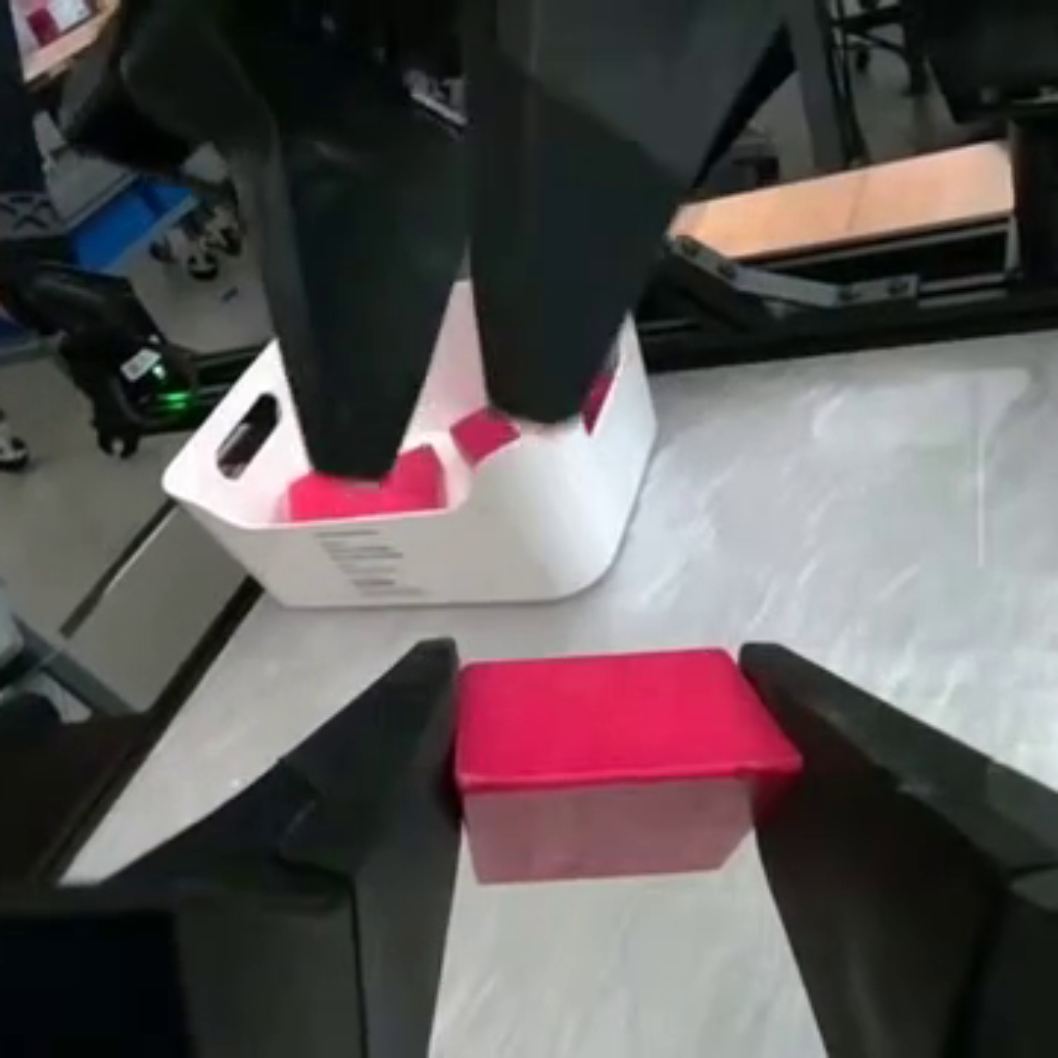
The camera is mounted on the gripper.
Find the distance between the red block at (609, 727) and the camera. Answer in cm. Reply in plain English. Measured from the camera, the red block at (609, 727) is 9 cm away.
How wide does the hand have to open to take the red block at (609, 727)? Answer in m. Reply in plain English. Measured across, the red block at (609, 727) comes to 0.03 m.
